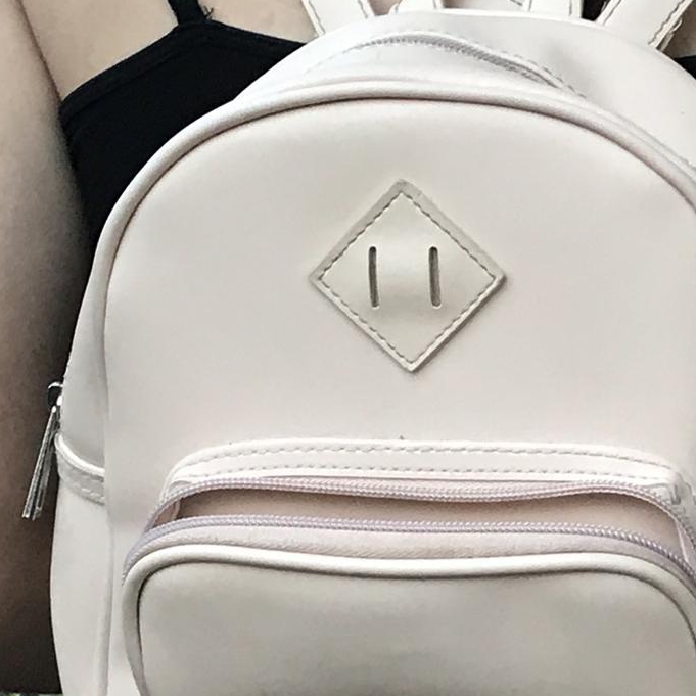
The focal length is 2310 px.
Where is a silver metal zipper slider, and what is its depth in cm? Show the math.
Position in the image: (44, 458)
Edges: (32, 519), (59, 381)
Span in the image = √((59 - 32)² + (519 - 381)²) = 141 px
Physical span ≈ 4.8 cm
Distance from the camera = focal length × physical span / span in the image = 2310 × 4.8 / 141 = 78.6 cm
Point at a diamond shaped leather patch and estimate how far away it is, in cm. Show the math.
Position in the image: (408, 276)
Edges: (343, 235), (469, 318)
Span in the image = √((469 - 343)² + (318 - 235)²) = 151 px
Physical span ≈ 4.2 cm
Distance from the camera = focal length × physical span / span in the image = 2310 × 4.2 / 151 = 64.3 cm
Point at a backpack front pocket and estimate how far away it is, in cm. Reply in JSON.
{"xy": [431, 643], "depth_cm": 65.8}
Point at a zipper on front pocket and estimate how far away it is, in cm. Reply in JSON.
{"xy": [466, 491], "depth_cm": 65.8}
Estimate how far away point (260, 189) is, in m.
0.661
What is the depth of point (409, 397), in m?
0.665
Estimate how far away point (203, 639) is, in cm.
67.5
